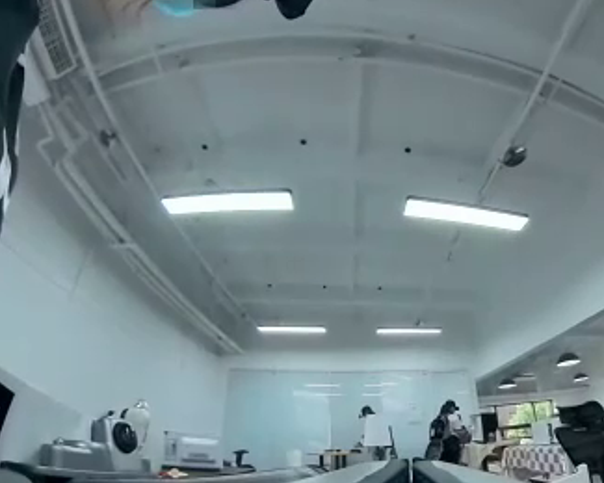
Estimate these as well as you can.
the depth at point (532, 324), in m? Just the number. 3.142
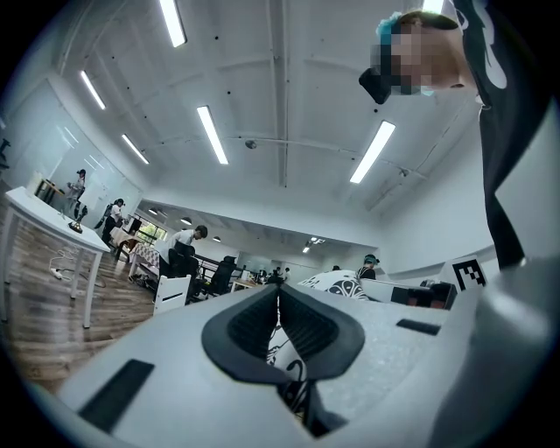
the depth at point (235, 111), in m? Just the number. 2.166
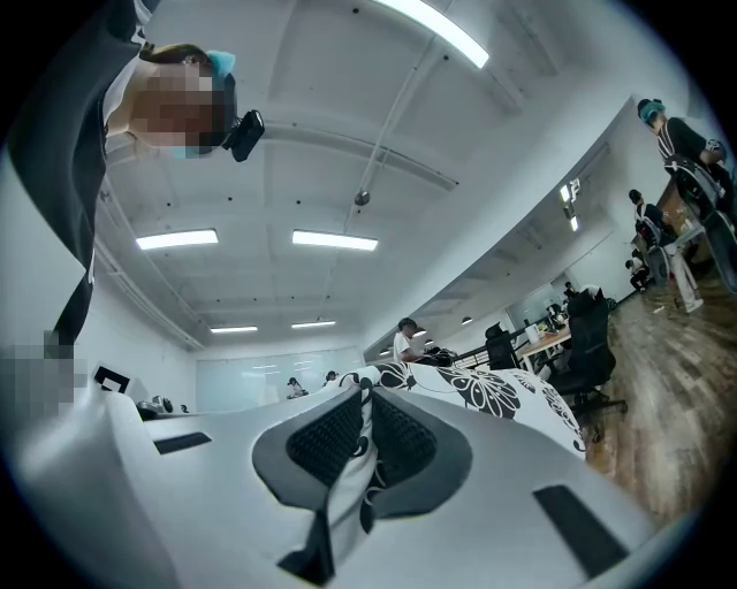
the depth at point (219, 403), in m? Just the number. 3.529
